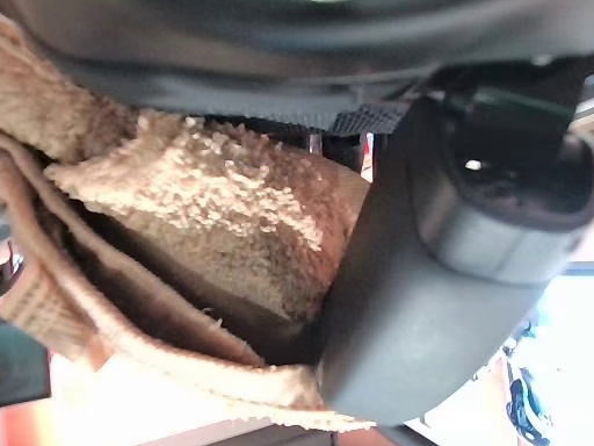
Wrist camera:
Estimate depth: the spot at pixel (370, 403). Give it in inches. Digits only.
3.5
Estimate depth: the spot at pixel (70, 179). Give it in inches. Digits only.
3.1
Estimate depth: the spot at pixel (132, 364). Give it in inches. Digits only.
3.7
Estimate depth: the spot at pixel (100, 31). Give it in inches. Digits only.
2.1
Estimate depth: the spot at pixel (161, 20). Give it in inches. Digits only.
2.0
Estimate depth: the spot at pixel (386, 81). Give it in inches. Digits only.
2.4
